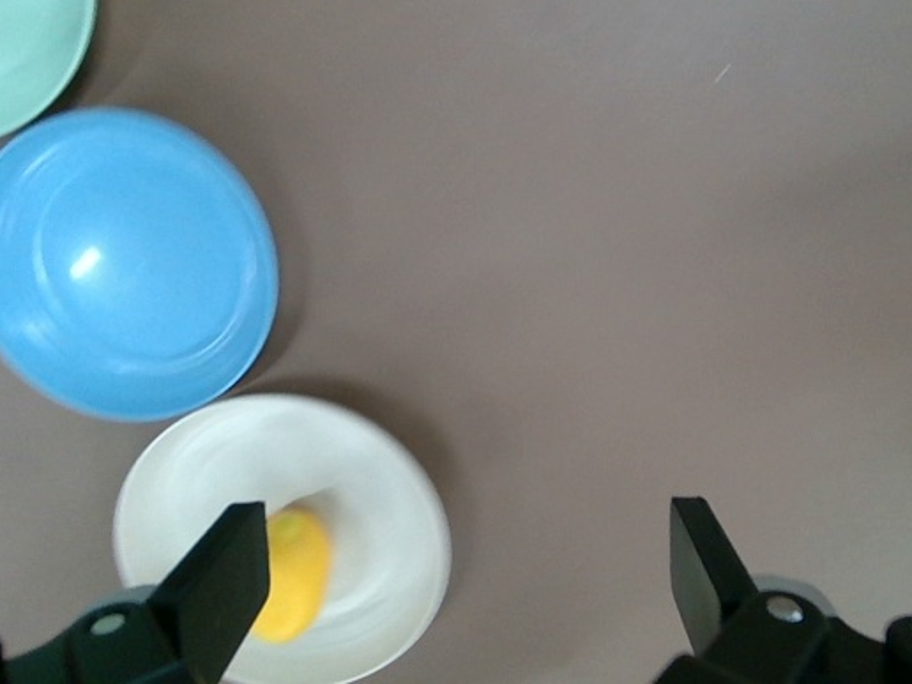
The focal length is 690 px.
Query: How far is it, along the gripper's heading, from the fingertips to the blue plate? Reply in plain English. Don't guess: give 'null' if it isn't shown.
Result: The along-axis distance from the fingertips to the blue plate works out to 27.9cm.
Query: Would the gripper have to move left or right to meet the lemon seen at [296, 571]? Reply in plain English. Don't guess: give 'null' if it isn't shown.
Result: Relative to the end effector, the lemon seen at [296, 571] falls on the left.
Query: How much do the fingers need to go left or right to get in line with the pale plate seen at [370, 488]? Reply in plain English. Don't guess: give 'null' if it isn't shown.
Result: The left-right offset of the pale plate seen at [370, 488] with respect to the end effector is 8.7cm left.
